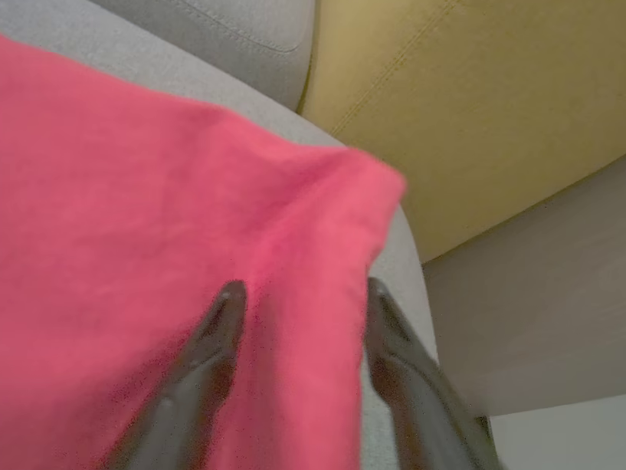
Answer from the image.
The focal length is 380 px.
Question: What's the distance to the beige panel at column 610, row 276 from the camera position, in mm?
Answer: I'd say 413 millimetres.

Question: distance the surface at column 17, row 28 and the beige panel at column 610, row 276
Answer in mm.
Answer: About 553 millimetres apart.

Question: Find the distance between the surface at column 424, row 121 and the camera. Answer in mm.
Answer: It's roughly 392 millimetres from the lens.

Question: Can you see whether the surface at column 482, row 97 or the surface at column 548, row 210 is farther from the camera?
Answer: The surface at column 548, row 210 lies farther out.

